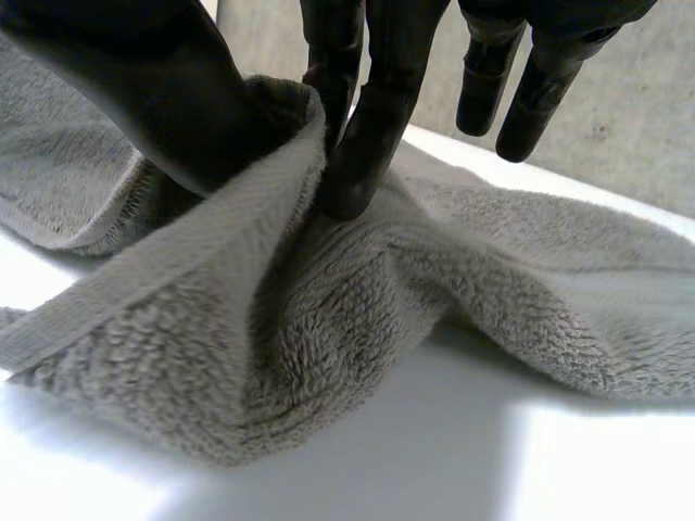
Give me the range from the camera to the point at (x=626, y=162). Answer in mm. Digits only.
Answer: 600
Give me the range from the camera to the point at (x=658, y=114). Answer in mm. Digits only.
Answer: 567
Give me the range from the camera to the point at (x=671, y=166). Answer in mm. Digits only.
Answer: 574
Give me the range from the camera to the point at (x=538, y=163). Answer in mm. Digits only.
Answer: 659
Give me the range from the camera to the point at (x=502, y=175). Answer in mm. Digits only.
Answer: 553
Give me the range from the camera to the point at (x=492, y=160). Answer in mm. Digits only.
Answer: 627
